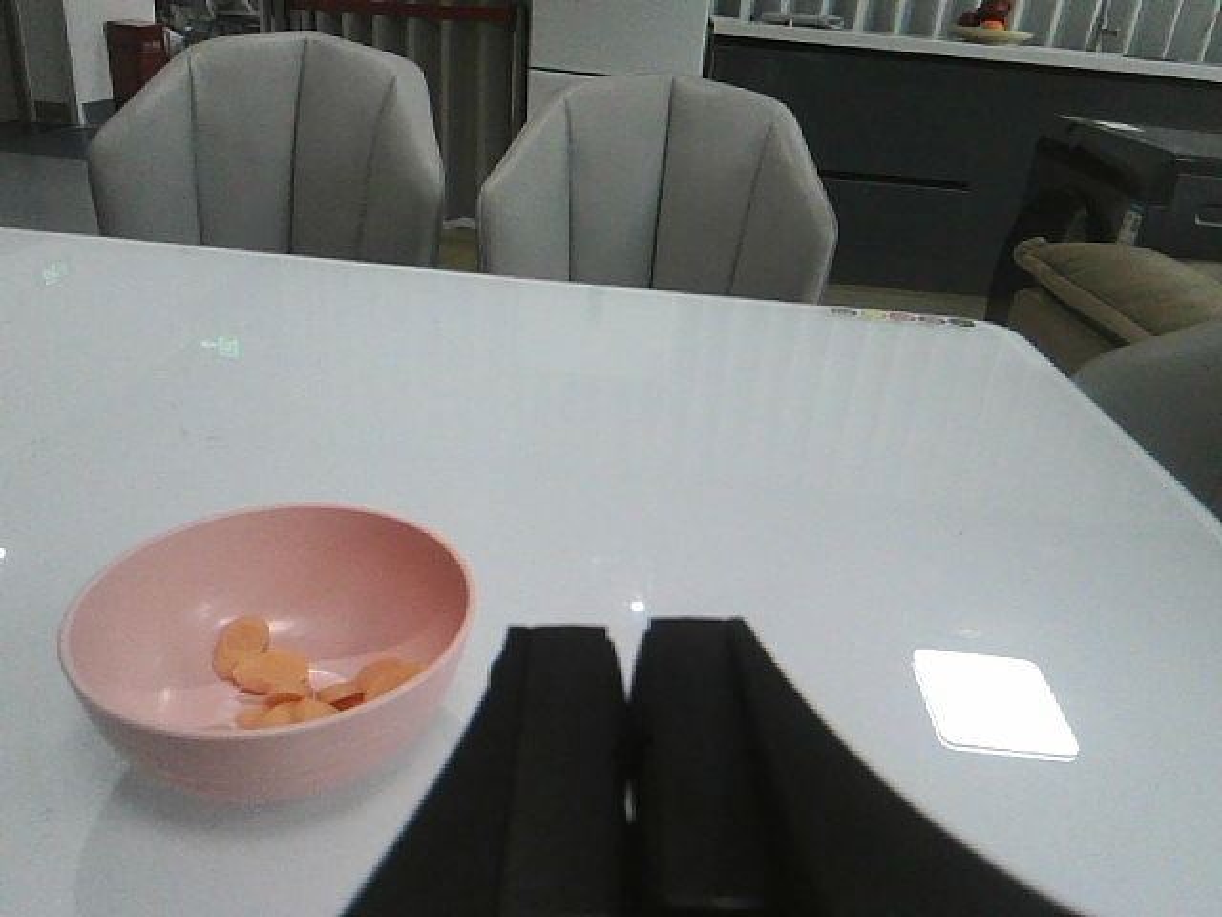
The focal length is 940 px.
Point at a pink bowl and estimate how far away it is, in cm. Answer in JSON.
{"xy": [354, 587], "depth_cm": 39.2}
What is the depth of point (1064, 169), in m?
1.91
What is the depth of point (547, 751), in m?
0.09
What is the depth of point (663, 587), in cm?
46.2
